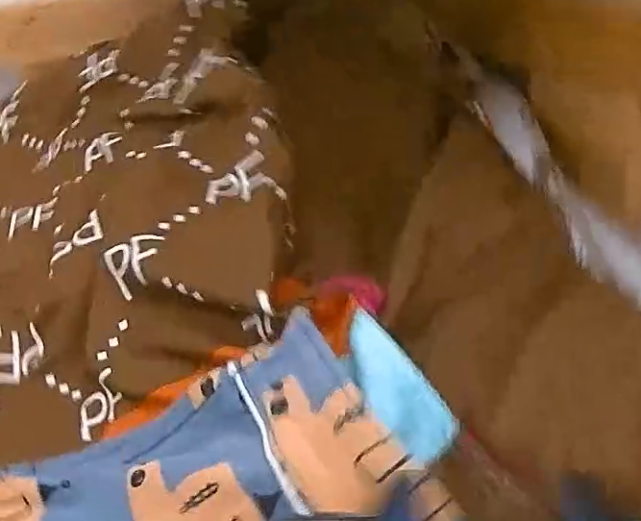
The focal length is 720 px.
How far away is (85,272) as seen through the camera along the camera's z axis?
307 mm

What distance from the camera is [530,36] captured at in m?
0.45

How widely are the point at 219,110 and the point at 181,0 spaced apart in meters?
0.17

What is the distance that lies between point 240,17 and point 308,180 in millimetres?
155

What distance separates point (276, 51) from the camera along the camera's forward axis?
0.44 m

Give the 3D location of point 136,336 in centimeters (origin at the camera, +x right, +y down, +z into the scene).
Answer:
(-7.2, 2.8, 27.0)

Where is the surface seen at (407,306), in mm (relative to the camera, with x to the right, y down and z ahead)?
(30, 16, 248)

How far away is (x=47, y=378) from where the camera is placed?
0.944ft

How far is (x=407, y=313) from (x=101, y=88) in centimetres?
32.0

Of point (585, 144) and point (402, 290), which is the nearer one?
point (402, 290)

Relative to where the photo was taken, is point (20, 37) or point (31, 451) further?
point (20, 37)

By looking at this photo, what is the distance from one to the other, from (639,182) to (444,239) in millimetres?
160

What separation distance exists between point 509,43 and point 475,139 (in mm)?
162

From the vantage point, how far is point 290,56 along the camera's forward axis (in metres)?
0.43

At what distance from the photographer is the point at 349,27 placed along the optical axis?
43.2cm

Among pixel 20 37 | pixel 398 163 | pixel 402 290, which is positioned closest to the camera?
pixel 402 290

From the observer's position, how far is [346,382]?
0.20m

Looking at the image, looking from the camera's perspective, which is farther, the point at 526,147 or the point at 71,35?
the point at 71,35

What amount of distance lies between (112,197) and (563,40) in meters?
0.28

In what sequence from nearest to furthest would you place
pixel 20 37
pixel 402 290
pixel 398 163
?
1. pixel 402 290
2. pixel 398 163
3. pixel 20 37

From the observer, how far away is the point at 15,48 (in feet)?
1.86

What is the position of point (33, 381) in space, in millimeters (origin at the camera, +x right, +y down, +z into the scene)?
(-127, 49, 292)

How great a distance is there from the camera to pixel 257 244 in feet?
0.91
